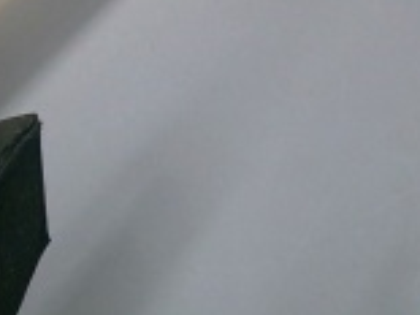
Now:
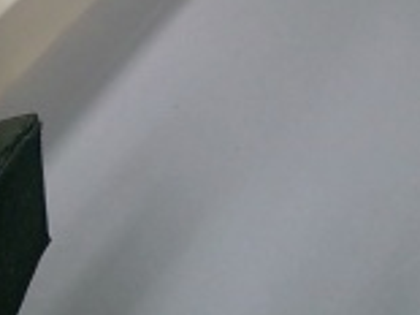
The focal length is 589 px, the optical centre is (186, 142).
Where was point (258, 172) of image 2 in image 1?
[232, 117]
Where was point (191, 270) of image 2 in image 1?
[160, 206]
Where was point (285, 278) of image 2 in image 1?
[255, 219]
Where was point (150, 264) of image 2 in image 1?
[120, 199]
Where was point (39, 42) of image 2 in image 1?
out of view
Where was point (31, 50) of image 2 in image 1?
out of view
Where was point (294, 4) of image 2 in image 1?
out of view
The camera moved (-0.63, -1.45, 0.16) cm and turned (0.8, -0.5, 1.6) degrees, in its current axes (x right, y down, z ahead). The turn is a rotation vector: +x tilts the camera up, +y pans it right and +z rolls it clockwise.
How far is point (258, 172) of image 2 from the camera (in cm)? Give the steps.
Match in image 1: (232, 117)
Lens distortion: small
Corrected for the turn = (232, 117) rotated by (-0.8, 0.5, -1.6) degrees = (237, 124)
Disparity in y = 124 - 172 = -48 px
Pixels from centre = 124 - 142 = -18 px
Depth = (focal length * move down - pixels from centre * move ahead) / disparity = (589 * (-1.45) - (-18) * 0.16) / (-48) = (-854.05 - (-2.88)) / (-48) = -851.17 / (-48) = 17.7 cm
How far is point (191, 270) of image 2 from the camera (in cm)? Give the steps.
Match in image 1: (160, 206)
Lens distortion: small
Corrected for the turn = (160, 206) rotated by (-0.8, 0.5, -1.6) degrees = (167, 215)
Disparity in y = 215 - 270 = -55 px
Pixels from centre = 215 - 142 = 73 px
Depth = (focal length * move down - pixels from centre * move ahead) / disparity = (589 * (-1.45) - 73 * 0.16) / (-55) = (-854.05 - 11.68) / (-55) = -865.73 / (-55) = 15.7 cm
